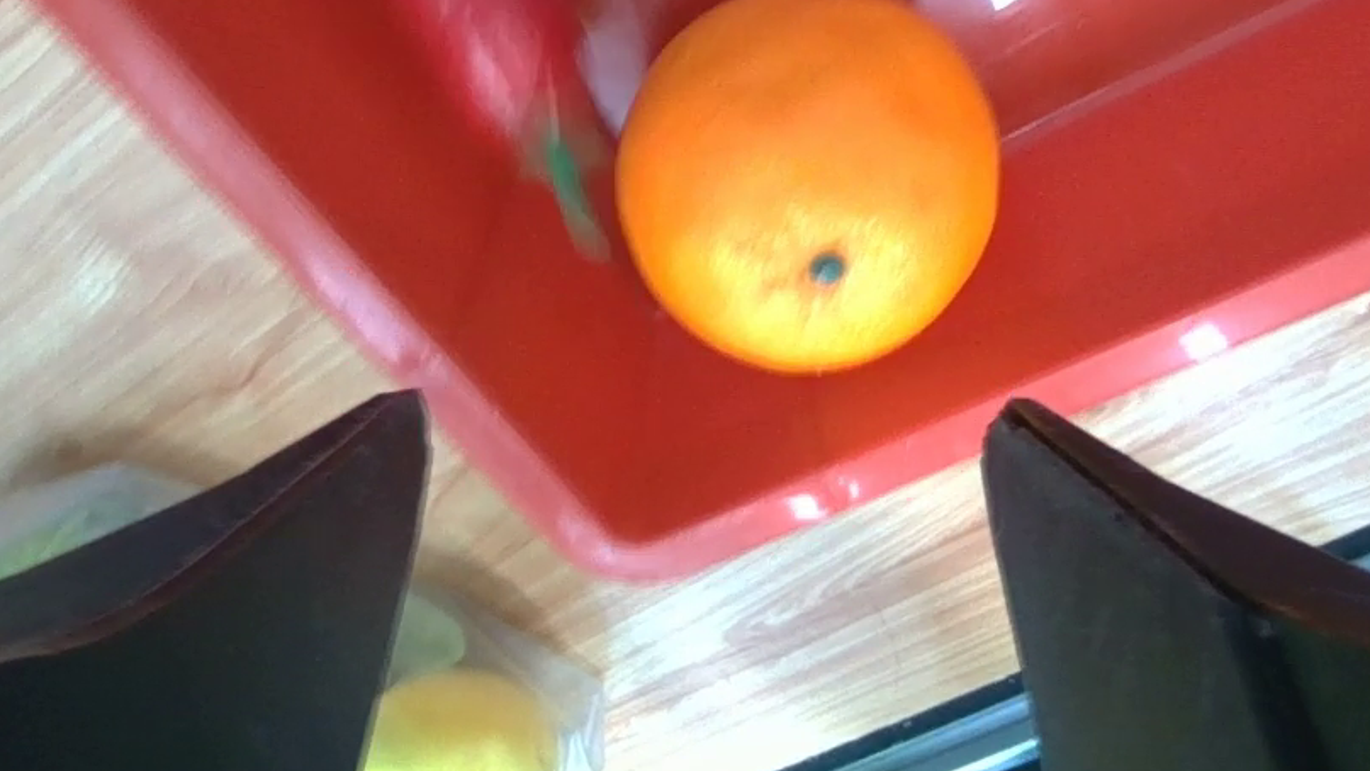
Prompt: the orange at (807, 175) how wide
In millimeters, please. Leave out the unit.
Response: 72

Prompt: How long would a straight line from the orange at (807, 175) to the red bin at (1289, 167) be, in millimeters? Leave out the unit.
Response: 100

